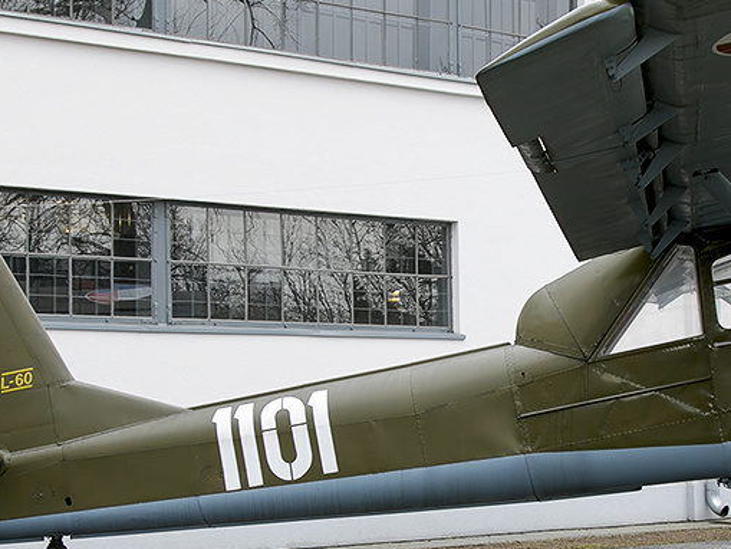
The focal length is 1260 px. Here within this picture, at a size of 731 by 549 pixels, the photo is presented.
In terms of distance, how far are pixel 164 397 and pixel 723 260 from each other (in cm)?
984

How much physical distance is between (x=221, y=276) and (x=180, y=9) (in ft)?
11.8

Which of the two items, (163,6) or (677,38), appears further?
(163,6)

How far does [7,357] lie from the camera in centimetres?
984

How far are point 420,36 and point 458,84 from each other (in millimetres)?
914

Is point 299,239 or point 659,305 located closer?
point 659,305

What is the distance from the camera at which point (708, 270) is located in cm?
830

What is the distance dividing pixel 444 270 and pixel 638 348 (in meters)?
10.9

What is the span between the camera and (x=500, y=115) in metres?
6.10

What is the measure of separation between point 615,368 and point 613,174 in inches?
66.7

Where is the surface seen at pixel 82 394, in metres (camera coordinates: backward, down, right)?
(-9.71, 0.92, -2.14)

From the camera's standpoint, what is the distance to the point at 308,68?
18078mm

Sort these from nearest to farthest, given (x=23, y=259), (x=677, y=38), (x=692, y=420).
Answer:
(x=677, y=38) < (x=692, y=420) < (x=23, y=259)

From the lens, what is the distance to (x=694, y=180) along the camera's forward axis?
7551 mm

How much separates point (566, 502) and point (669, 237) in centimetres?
1181

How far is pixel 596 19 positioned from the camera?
5.40 m

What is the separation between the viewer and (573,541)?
1745 centimetres

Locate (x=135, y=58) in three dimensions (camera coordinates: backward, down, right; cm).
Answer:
(-1693, -278, -296)

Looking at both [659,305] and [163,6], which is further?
[163,6]

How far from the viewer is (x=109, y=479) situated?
9344 mm

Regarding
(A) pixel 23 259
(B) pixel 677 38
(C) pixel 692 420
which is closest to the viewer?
(B) pixel 677 38

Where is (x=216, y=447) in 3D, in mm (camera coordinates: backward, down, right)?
(-9152, 1260, -1078)

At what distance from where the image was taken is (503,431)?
8.59m
